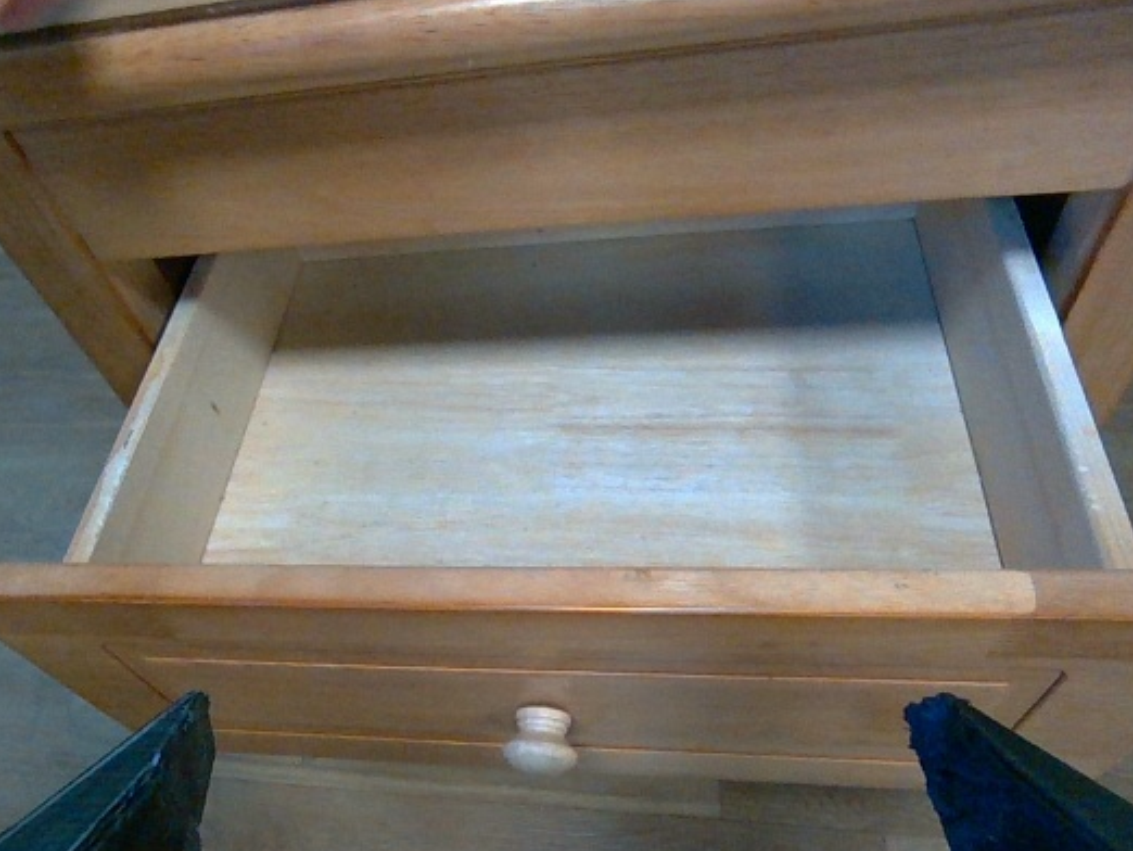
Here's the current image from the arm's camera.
### What does the knob at (541, 739) measure across?
0.019 metres

### Need depth of the knob at (541, 739) from the camera.
0.283 metres

### Measure the straight-line distance from the knob at (541, 739) to the drawer at (608, 608).
0.073 metres

